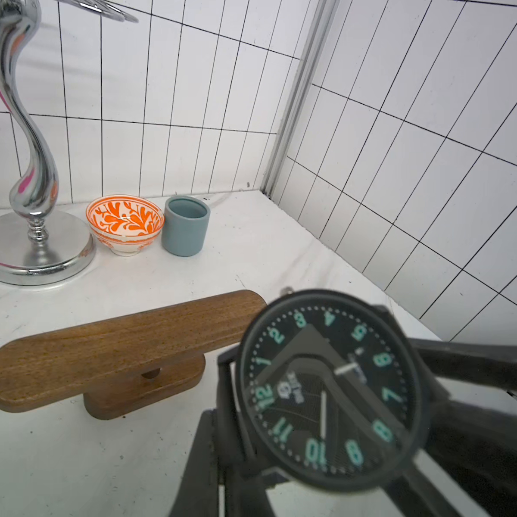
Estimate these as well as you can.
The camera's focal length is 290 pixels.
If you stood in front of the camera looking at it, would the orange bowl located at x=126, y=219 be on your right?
yes
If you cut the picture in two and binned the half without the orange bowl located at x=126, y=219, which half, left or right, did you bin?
right
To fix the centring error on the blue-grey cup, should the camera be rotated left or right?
left
